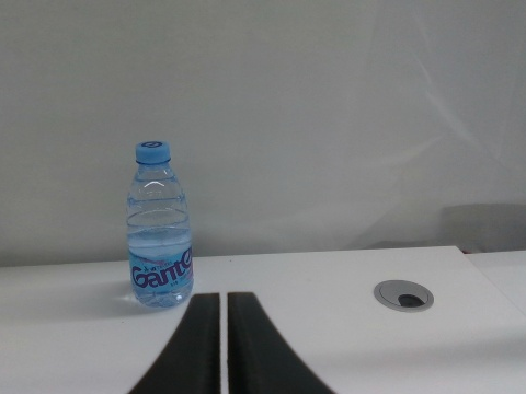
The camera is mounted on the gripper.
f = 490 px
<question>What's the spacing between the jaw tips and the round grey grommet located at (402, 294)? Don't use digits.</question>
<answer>Forty-four centimetres</answer>
